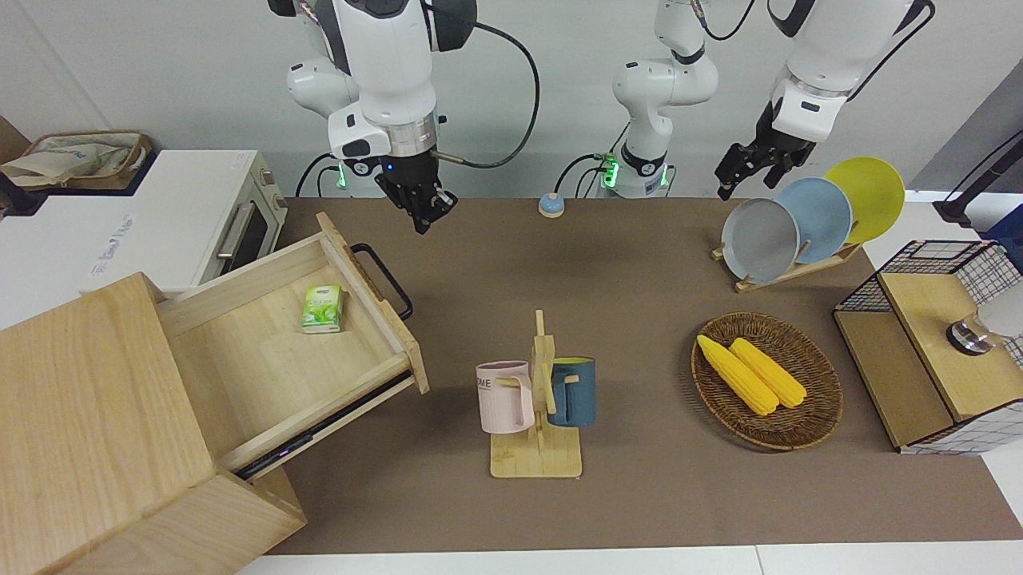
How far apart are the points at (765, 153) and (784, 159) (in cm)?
4.1
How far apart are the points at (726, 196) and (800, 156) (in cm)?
12.3
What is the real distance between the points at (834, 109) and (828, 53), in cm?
6.9
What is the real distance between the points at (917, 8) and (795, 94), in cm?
17.1
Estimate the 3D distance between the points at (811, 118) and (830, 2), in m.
0.124
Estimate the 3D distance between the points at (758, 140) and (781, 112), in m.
0.091
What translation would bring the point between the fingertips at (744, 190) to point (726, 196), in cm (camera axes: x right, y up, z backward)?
-4.1, -1.5, 2.5
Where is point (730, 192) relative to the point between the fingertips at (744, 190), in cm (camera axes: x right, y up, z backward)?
-3.8, -1.0, 3.6
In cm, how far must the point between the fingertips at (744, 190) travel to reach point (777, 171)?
5.5
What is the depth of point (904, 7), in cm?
52.1
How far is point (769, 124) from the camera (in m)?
0.676
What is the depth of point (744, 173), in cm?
73.4
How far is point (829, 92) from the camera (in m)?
0.599
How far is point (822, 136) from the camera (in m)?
0.600
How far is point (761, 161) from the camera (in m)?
0.720
